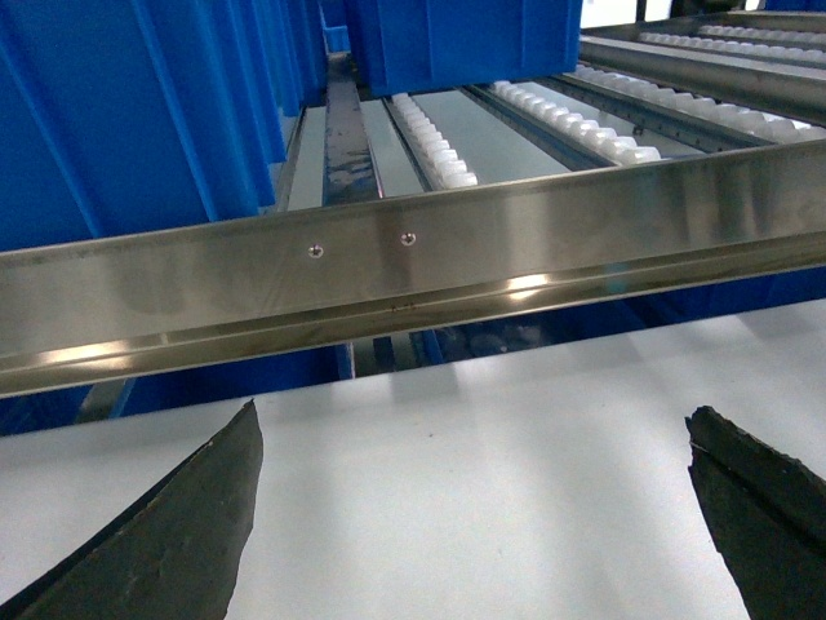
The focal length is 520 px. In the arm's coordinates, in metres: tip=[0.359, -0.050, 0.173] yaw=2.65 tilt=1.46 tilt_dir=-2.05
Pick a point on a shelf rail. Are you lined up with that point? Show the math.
Shelf rail: at (413, 265)
Where the gripper would land if lowered straight down: below the picture
Offset right in the picture: about -0.019 m
Offset up in the picture: about 0.212 m
Picture right, in the arm's axes = (cos(yaw), sin(yaw)) = (cos(2.65), sin(2.65)) = (-0.882, 0.472)
Picture up, in the arm's axes = (-sin(yaw), cos(yaw)) = (-0.472, -0.882)
Move = offset right * picture right + offset up * picture up = -0.019 * (-0.882, 0.472) + 0.212 * (-0.472, -0.882) = (-0.083, -0.196) m
New position = tip + move = (0.359, -0.050) + (-0.083, -0.196) = (0.276, -0.246) m
Length of the move = sqrt((-0.083)^2 + (-0.196)^2) = 0.213 m
Lined up (within 0.02 m)? 0.213 >= 0.02, so no
